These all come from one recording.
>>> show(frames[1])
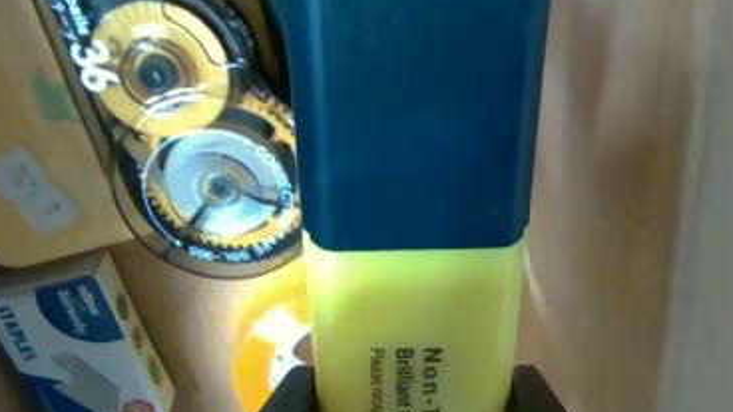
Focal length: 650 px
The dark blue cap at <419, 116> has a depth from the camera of 62 mm.
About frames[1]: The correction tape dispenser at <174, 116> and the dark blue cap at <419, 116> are 89 mm apart.
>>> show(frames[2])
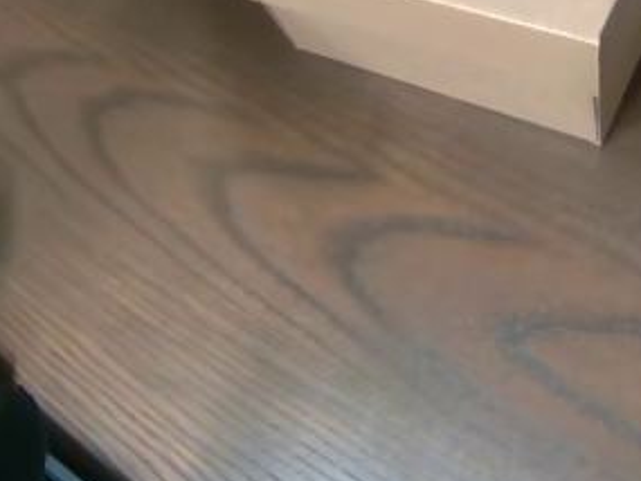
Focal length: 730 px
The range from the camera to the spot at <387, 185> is 390 mm.
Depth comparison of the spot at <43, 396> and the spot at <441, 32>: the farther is the spot at <43, 396>.
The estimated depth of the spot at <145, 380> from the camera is 409 mm.
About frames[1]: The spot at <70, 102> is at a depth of 145 mm.
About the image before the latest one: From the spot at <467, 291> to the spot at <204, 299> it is 133 mm.
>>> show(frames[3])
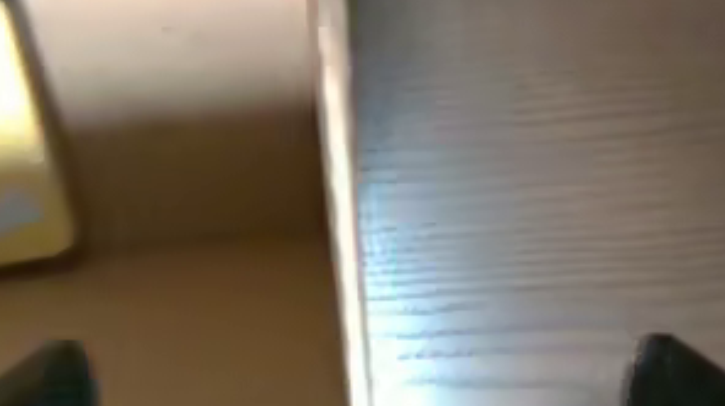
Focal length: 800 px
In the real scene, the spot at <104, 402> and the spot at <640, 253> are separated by 177 mm, point to point.
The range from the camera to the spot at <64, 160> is 240 mm.
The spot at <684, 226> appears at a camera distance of 269 mm.
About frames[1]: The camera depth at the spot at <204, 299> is 188 mm.
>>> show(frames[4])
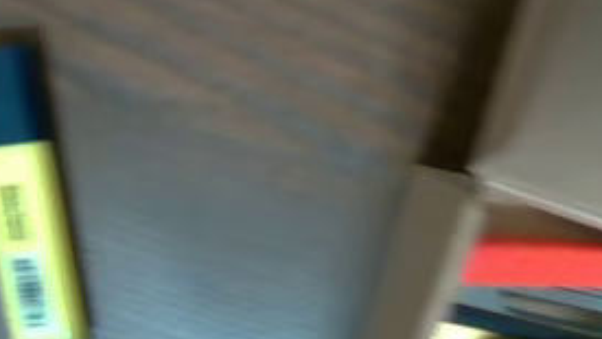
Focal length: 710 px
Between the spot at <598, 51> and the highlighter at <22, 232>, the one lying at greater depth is the highlighter at <22, 232>.
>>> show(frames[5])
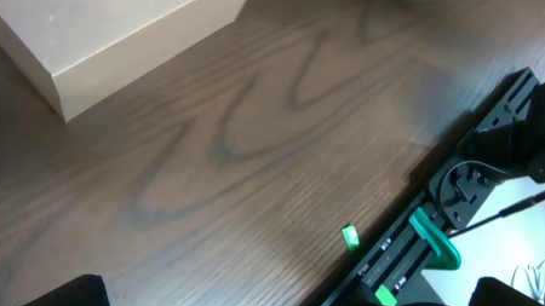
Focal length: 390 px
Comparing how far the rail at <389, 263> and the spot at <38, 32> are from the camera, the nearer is the spot at <38, 32>.
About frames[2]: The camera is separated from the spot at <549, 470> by 320 mm.
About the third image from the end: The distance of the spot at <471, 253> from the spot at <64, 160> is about 132 mm.
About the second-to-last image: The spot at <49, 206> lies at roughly 250 mm from the camera.
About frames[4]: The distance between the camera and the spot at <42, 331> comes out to 254 mm.
